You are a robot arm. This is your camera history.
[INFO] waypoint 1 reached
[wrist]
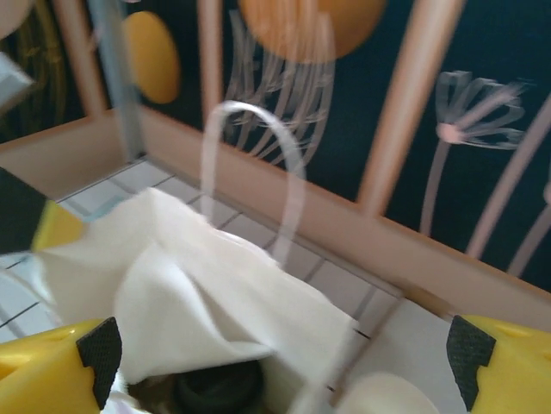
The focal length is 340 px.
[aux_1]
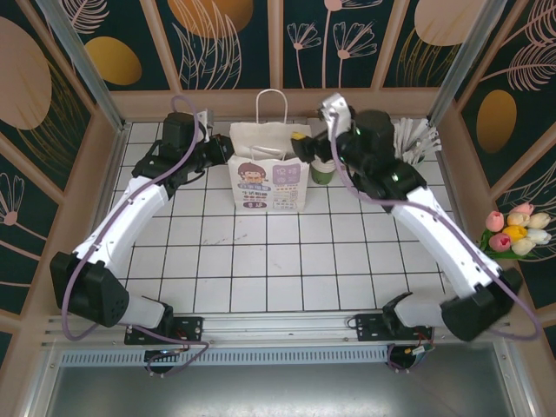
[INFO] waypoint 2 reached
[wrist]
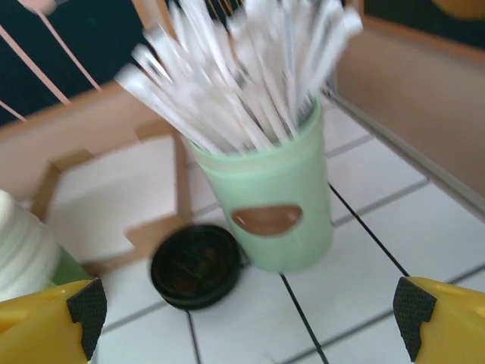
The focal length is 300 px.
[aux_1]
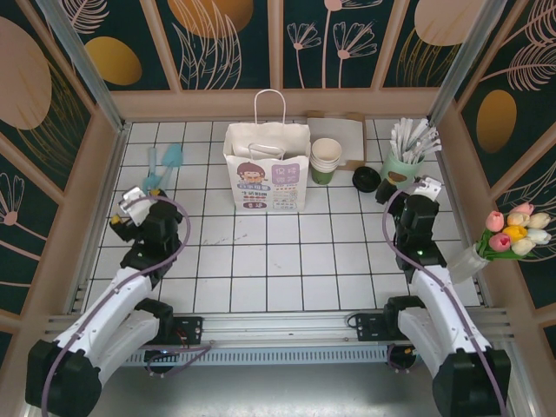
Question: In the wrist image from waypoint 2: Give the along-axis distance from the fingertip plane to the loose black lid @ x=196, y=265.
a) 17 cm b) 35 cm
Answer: a)

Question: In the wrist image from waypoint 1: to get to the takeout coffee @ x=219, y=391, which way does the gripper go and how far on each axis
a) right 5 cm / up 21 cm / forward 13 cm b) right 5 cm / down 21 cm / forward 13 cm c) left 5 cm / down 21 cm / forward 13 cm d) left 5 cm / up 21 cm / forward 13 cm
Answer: c)

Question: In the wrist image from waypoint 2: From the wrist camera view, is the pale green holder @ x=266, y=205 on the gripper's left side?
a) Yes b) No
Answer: b)

